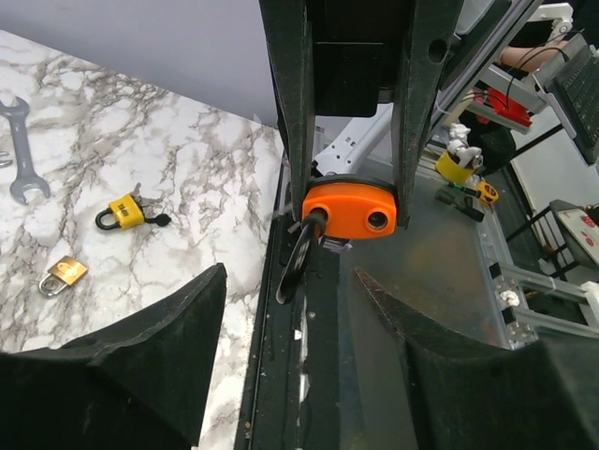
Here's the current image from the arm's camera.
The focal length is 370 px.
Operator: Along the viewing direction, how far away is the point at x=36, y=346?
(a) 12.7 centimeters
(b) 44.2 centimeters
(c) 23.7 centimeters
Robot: b
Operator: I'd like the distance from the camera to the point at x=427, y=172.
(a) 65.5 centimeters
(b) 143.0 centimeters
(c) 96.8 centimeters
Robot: c
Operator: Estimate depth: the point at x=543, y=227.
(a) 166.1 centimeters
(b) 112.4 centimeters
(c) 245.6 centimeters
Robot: c
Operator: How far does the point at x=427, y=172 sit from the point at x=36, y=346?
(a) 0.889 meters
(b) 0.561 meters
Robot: a
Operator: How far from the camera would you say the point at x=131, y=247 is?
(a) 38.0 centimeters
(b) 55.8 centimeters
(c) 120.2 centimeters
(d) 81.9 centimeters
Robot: b
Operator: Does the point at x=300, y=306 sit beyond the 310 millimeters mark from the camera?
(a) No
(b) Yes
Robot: b
